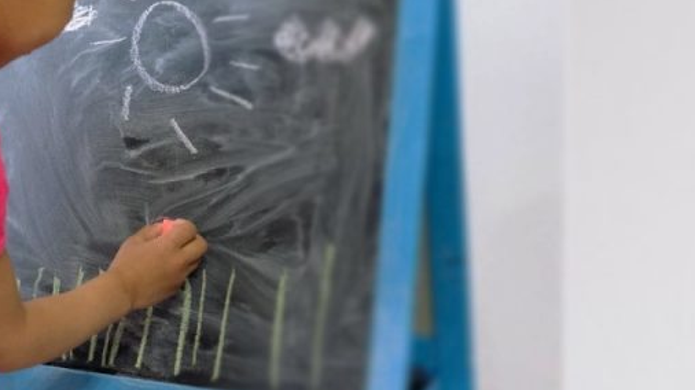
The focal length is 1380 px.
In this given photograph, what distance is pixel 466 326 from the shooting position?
1.01 meters

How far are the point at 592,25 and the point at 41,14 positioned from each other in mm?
461

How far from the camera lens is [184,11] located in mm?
1164

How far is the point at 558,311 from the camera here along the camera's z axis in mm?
1128

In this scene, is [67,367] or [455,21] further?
[67,367]

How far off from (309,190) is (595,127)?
11.5 inches

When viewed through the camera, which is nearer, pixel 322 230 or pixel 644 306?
pixel 322 230

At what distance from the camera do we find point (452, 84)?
0.97m

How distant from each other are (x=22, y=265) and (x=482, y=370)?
47 cm

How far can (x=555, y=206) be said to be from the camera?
1.12 m

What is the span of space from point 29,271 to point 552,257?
0.50 meters

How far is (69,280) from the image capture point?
1.26m

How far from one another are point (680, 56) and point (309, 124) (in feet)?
1.22

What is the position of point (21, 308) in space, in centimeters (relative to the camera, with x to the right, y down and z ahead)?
(-26, 9, 111)

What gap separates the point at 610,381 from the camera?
1252mm

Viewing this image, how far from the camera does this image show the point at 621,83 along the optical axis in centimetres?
121

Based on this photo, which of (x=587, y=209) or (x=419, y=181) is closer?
(x=419, y=181)

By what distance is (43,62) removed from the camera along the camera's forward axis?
1.27 m

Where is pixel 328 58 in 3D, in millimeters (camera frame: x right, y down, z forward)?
(-14, -100, 1006)

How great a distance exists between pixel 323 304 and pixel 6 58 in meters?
0.34

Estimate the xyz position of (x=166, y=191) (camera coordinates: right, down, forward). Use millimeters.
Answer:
(-157, -3, 1194)
